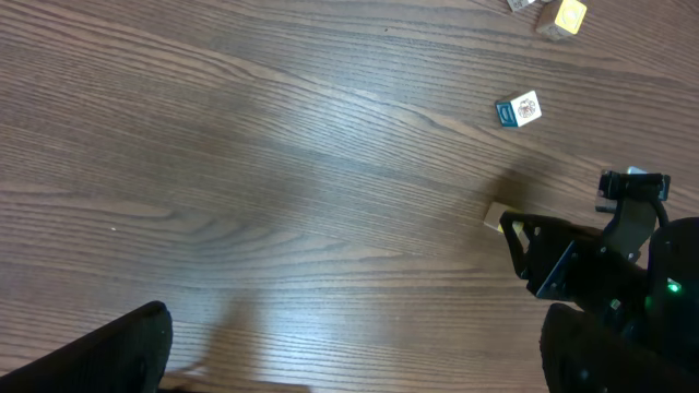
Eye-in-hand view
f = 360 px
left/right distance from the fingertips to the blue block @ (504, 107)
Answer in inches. The arm's lateral step to align the jaws with the blue block @ (504, 107) is 6.5 in to the right.
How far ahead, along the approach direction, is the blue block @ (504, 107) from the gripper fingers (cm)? The fingertips would draw level with the blue block @ (504, 107) after a forward move of 31.8 cm.
